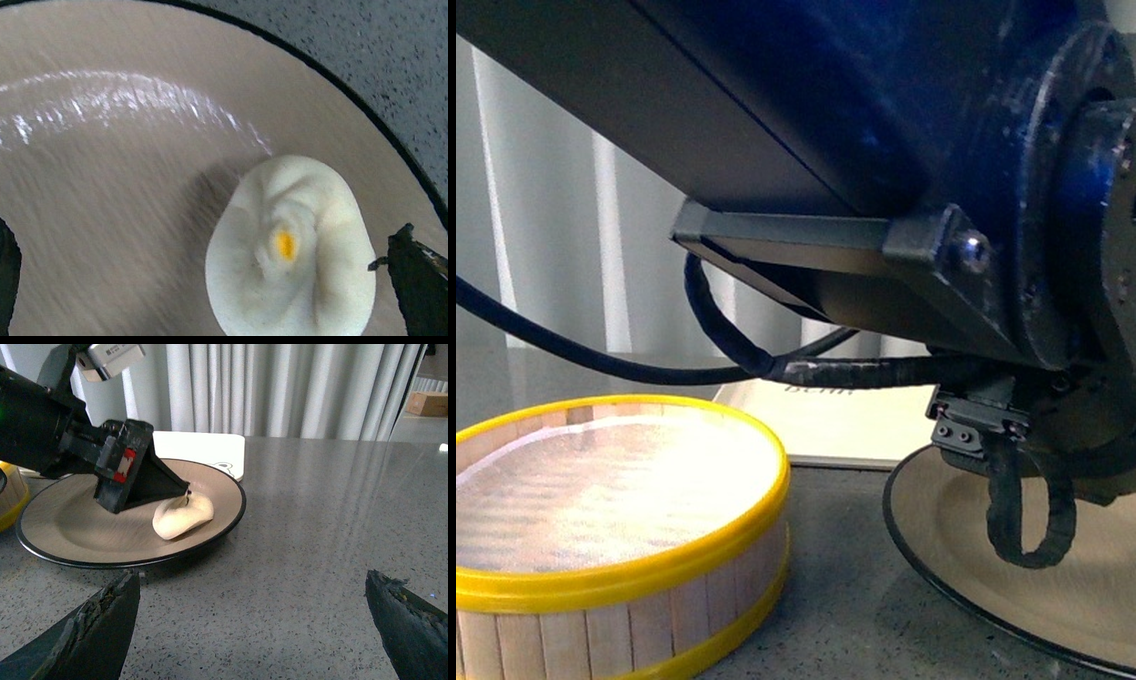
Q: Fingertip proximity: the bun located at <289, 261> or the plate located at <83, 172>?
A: That would be the bun.
